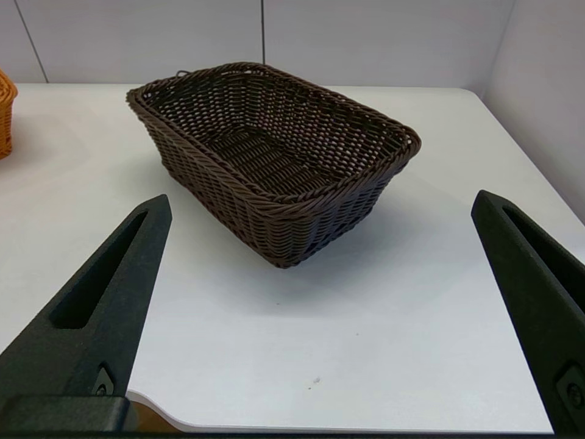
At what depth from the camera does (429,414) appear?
283mm

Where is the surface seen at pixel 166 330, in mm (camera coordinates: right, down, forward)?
(-109, 96, 335)

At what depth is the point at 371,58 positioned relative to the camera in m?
0.742

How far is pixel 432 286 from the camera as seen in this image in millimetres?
379

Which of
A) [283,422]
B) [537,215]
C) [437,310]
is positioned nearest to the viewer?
[283,422]

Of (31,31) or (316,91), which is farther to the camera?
(31,31)

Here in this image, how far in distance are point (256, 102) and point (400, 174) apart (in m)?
0.231

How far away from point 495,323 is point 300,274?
17.9 centimetres

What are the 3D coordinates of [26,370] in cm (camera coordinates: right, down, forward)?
(-4.5, 2.6, 6.5)

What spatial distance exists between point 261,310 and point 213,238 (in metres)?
0.113

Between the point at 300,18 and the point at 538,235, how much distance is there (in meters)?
0.696

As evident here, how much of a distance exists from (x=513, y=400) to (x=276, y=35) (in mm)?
656

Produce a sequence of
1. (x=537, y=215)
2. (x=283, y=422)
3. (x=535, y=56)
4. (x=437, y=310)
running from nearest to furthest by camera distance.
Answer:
(x=283, y=422) < (x=437, y=310) < (x=537, y=215) < (x=535, y=56)

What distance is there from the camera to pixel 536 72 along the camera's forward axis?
0.620 m

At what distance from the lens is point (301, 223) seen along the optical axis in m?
0.333

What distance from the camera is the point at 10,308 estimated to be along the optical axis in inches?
13.81

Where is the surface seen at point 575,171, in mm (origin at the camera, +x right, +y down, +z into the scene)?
(384, -66, 538)

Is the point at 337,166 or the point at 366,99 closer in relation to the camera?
the point at 337,166

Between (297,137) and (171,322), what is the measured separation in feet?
0.995

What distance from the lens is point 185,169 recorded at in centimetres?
44.1

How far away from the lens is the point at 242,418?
278mm

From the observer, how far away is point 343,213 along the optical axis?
38.2cm

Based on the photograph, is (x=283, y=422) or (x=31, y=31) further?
(x=31, y=31)
